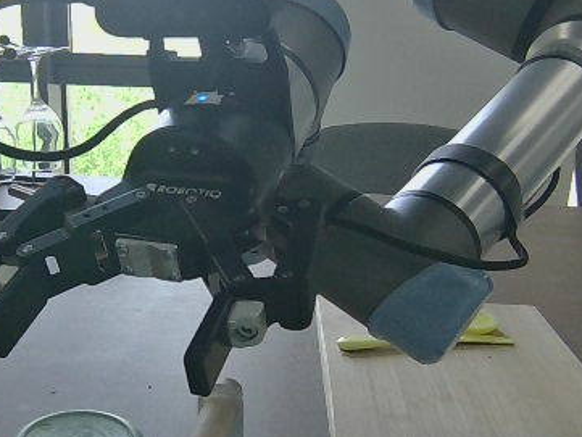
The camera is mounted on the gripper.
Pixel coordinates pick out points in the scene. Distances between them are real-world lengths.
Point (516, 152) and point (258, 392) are 11.8 inches apart.
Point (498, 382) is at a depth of 26.5 inches.
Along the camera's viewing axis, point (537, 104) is 21.0 inches out.
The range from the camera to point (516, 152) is 20.0 inches.
